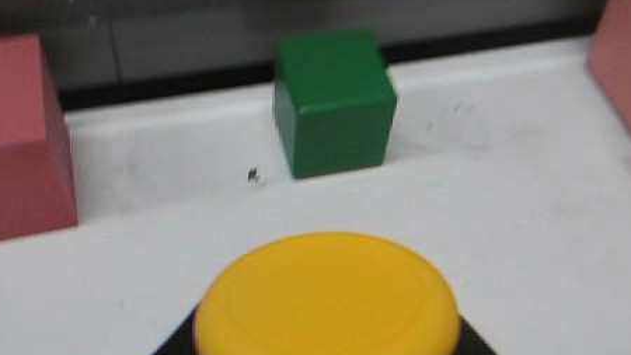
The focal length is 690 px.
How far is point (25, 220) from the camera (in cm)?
30.1
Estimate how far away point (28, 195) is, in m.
0.290
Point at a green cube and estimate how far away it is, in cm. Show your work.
Pixel: (334, 94)
Endpoints: (323, 34), (345, 169)
Apparent size = √((345 − 323)² + (169 − 34)²) = 137 px
Actual size ≈ 6.6 cm
Depth = focal length × actual size / apparent size = 690 × 6.6 / 137 = 33.2 cm
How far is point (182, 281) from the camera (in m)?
0.304
